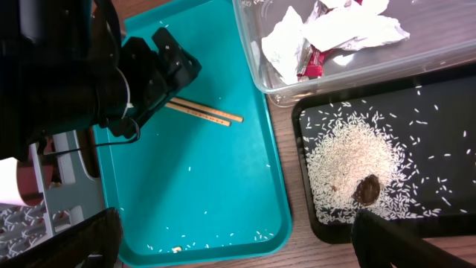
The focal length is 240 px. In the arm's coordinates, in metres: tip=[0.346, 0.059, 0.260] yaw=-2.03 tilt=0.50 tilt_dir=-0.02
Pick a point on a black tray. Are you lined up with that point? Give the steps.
Black tray: at (455, 223)
Where the gripper would land: (278, 162)
Gap right in the image ≈ 0.215 m
Gap up in the image ≈ -0.071 m
Image right, in the arm's axes = (cos(yaw), sin(yaw)) = (cos(-2.03), sin(-2.03)) = (-0.443, -0.896)
Image up, in the arm's axes = (-sin(yaw), cos(yaw)) = (0.896, -0.443)
Move = gap right × image right + gap up × image up = 0.215 × (-0.443, -0.896) + (-0.071) × (0.896, -0.443) = (-0.159, -0.161) m
Target = tip + move = (0.346, 0.059) + (-0.159, -0.161) = (0.187, -0.102) m
Length of the move = √((-0.159)² + (-0.161)²) = 0.226 m
Lined up (within 0.02 m)? 0.226 ≥ 0.02, so no
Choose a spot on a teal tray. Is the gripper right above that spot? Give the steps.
Teal tray: at (194, 182)
Where the gripper would land: (278, 162)
Gap right in the image ≈ -0.133 m
Gap up in the image ≈ -0.039 m
Image right, in the arm's axes = (cos(yaw), sin(yaw)) = (cos(-2.03), sin(-2.03)) = (-0.443, -0.896)
Image up, in the arm's axes = (-sin(yaw), cos(yaw)) = (0.896, -0.443)
Move = gap right × image right + gap up × image up = -0.133 × (-0.443, -0.896) + (-0.039) × (0.896, -0.443) = (0.024, 0.136) m
Target = tip + move = (0.346, 0.059) + (0.024, 0.136) = (0.370, 0.195) m
Length of the move = √(0.024² + 0.136²) = 0.138 m
Lined up (within 0.02 m)? 0.138 ≥ 0.02, so no
